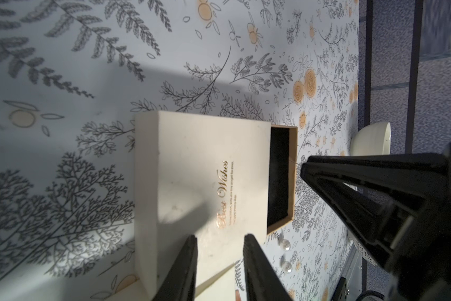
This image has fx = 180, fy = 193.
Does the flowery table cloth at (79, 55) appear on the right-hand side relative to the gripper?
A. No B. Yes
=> A.
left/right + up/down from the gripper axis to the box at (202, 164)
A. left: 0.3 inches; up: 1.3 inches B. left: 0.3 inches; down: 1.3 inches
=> A.
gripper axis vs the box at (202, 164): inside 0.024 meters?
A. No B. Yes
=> A.
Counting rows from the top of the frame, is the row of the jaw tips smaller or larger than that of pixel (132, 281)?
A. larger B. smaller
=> B.
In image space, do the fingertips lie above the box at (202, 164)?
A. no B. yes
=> A.
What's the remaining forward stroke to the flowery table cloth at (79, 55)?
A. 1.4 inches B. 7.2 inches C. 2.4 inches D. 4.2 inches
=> A.
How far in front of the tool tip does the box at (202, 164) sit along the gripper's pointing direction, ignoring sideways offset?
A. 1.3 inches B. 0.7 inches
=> B.
